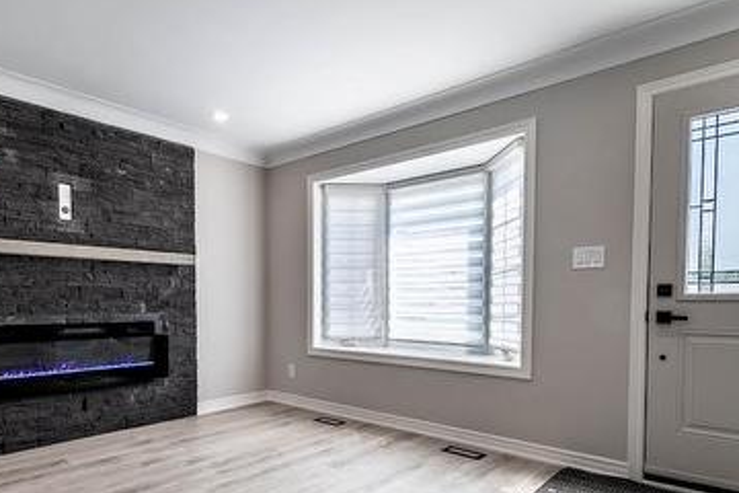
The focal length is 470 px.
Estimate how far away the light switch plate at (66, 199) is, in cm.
345.9
